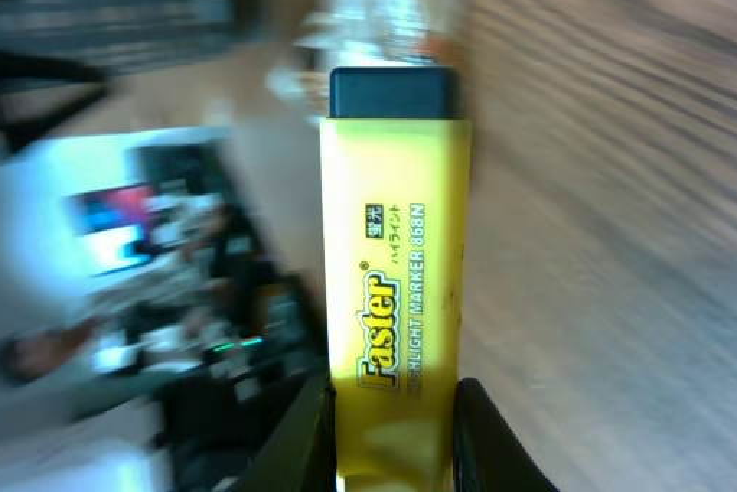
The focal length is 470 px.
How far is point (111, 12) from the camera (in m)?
0.362
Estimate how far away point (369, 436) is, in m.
0.084
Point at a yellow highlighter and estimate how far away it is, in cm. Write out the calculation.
Location: (395, 139)
Edges: (326, 279), (460, 279)
Apparent span = 460 - 326 = 134 px
True span: about 2.3 cm
Depth = focal length * true span / apparent span = 470 * 2.3 / 134 = 8.1 cm
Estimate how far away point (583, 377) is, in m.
0.176
